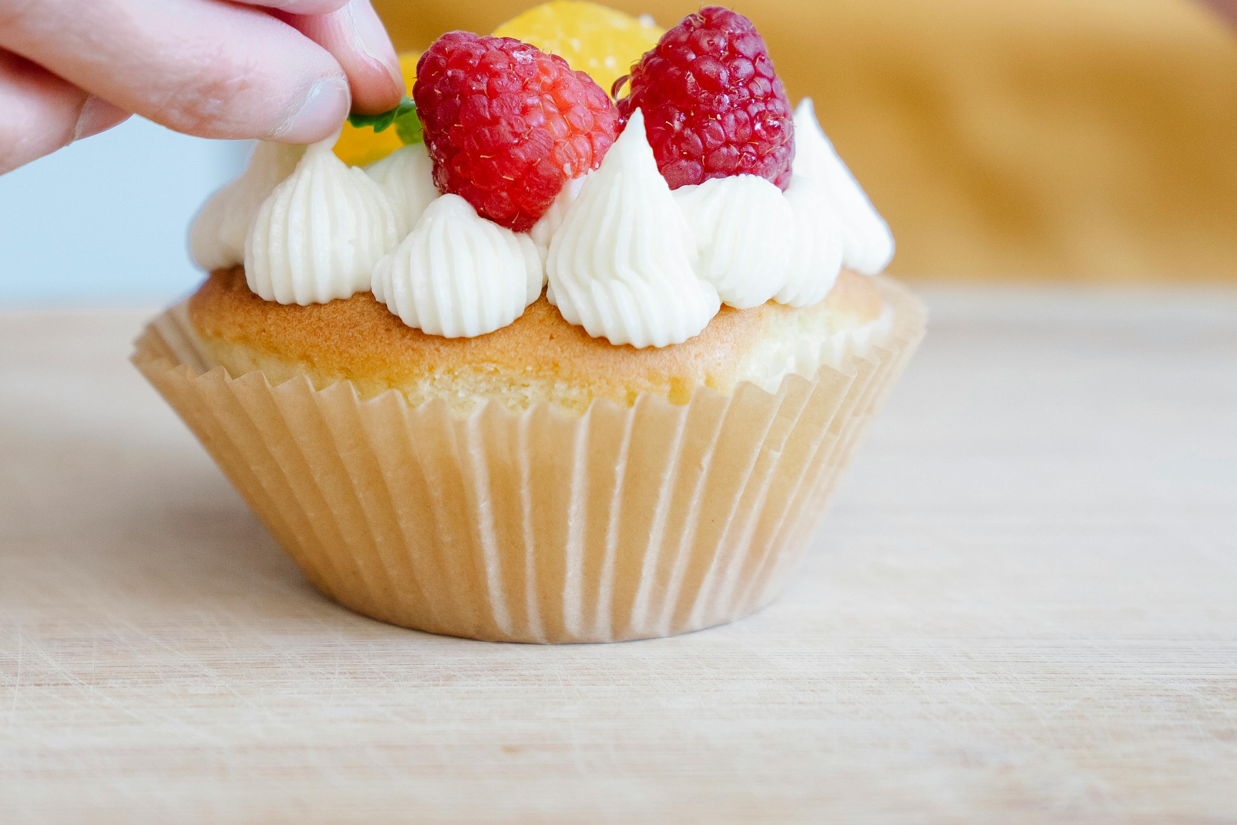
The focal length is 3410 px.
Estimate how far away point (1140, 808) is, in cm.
27.6
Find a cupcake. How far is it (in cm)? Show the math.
Pixel: (548, 331)
Opposite edges: (189, 419), (892, 250)
Span in pixels = √((892 − 189)² + (419 − 250)²) = 723 px
Physical span ≈ 6.6 cm
Depth = focal length × physical span ÷ span in pixels = 3410 × 6.6 ÷ 723 = 31.1 cm
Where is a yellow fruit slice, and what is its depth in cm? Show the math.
Pixel: (587, 35)
Opposite edges: (494, 25), (648, 47)
Span in pixels = √((648 − 494)² + (47 − 25)²) = 156 px
Physical span ≈ 1.5 cm
Depth = focal length × physical span ÷ span in pixels = 3410 × 1.5 ÷ 156 = 32.8 cm
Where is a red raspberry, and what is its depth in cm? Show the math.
Pixel: (509, 123)
Opposite edges: (421, 62), (582, 174)
Span in pixels = √((582 − 421)² + (174 − 62)²) = 196 px
Physical span ≈ 1.8 cm
Depth = focal length × physical span ÷ span in pixels = 3410 × 1.8 ÷ 196 = 31.3 cm
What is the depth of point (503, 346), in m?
0.306
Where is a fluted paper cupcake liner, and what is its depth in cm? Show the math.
Pixel: (538, 492)
Opposite edges: (223, 470), (831, 492)
Span in pixels = √((831 − 223)² + (492 − 470)²) = 608 px
Physical span ≈ 5.5 cm
Depth = focal length × physical span ÷ span in pixels = 3410 × 5.5 ÷ 608 = 30.8 cm
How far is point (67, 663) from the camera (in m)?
0.302
